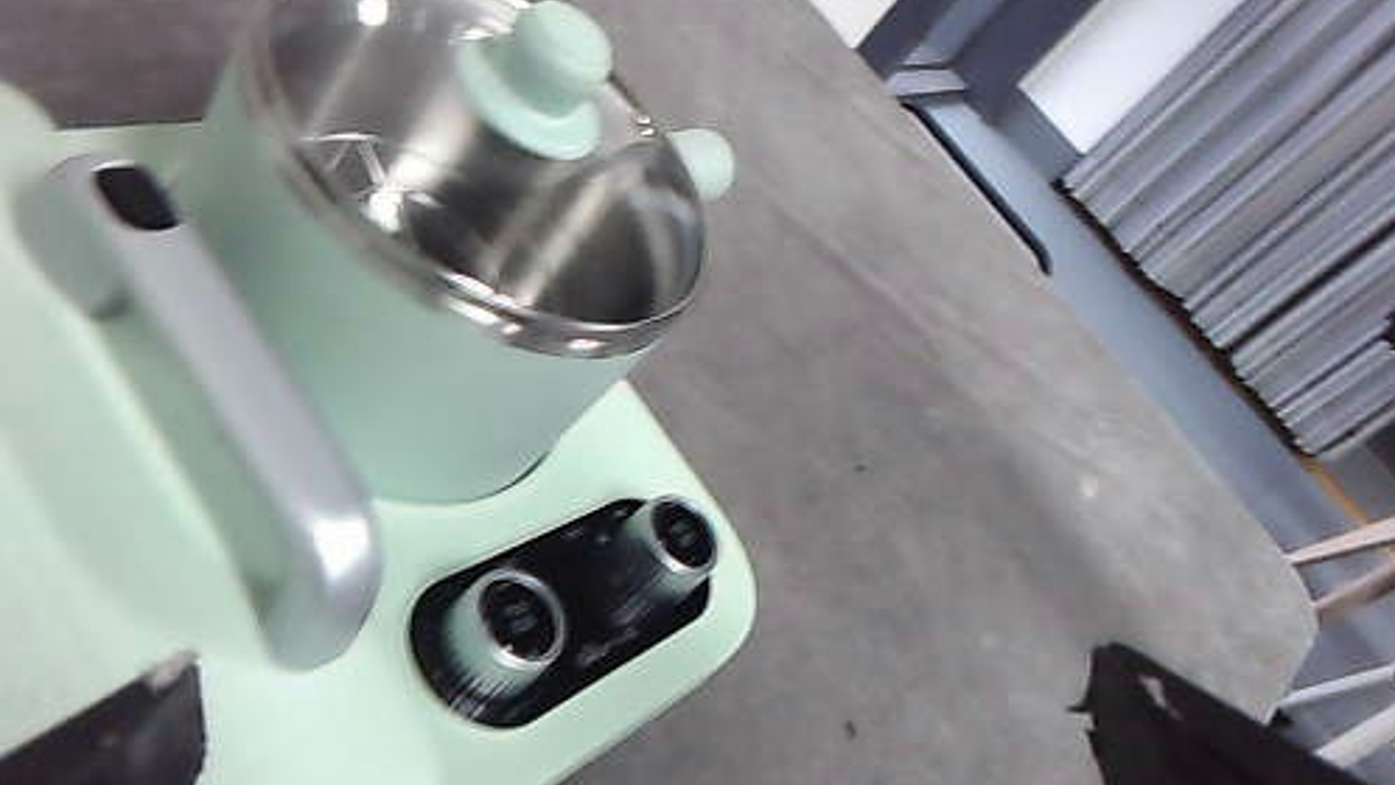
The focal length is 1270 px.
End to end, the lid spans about 15.5 centimetres.
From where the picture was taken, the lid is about 39.1 centimetres away.
